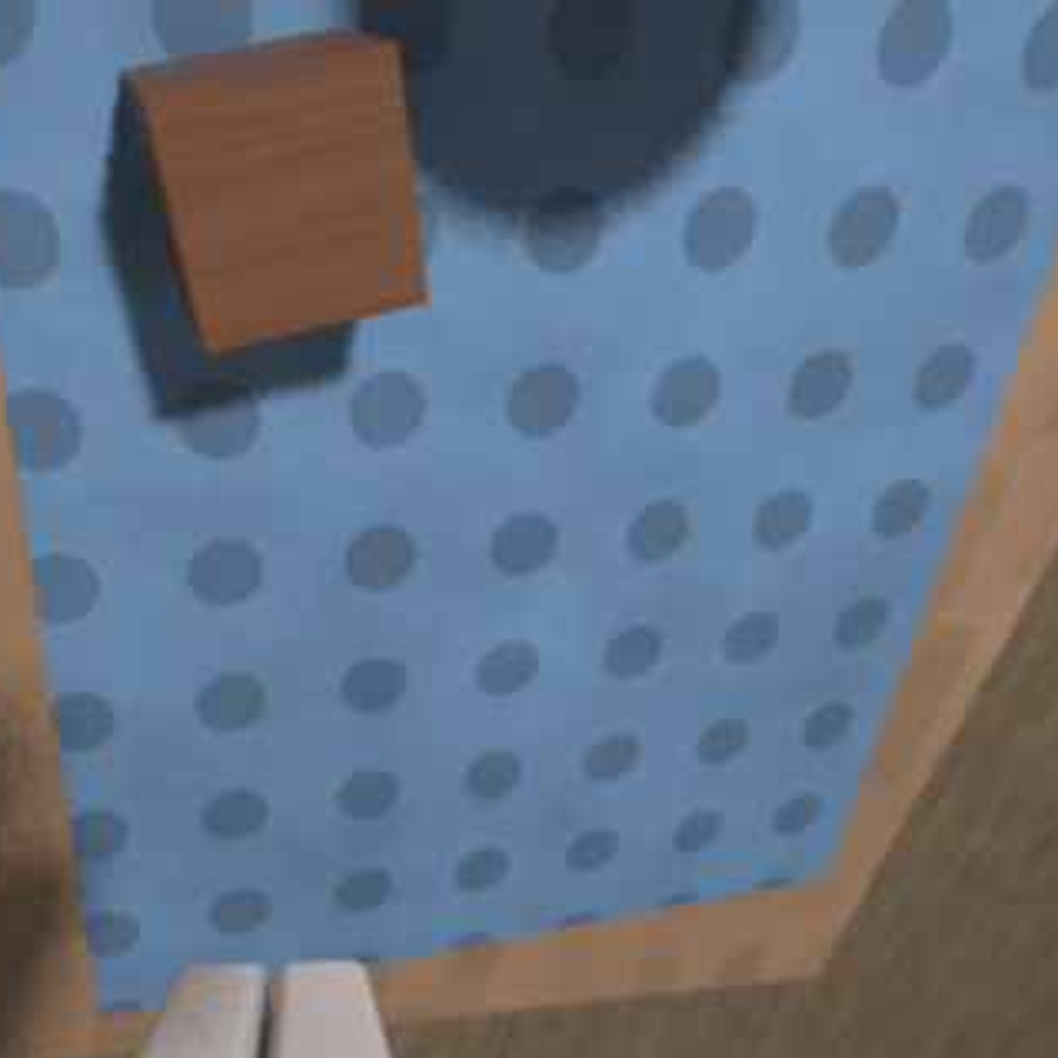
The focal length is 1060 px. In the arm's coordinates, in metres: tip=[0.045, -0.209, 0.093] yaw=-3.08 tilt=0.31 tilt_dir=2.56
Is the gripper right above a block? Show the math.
Block: at (281, 184)
Spot straight below the gripper: (132, 392)
Error right in the image: about 0.028 m
Error up in the image: about 0.045 m
Image right, in the arm's axes = (cos(yaw), sin(yaw)) = (cos(-3.08), sin(-3.08)) = (-0.998, -0.062)
Image up, in the arm's axes = (-sin(yaw), cos(yaw)) = (0.062, -0.998)
Move = error right * image right + error up * image up = 0.028 * (-0.998, -0.062) + 0.045 * (0.062, -0.998) = (-0.025, -0.047) m
Target = tip + move = (0.045, -0.209) + (-0.025, -0.047) = (0.020, -0.256) m
Length of the move = sqrt((-0.025)^2 + (-0.047)^2) = 0.053 m
Lined up (within 0.02 m)? 0.053 >= 0.02, so no
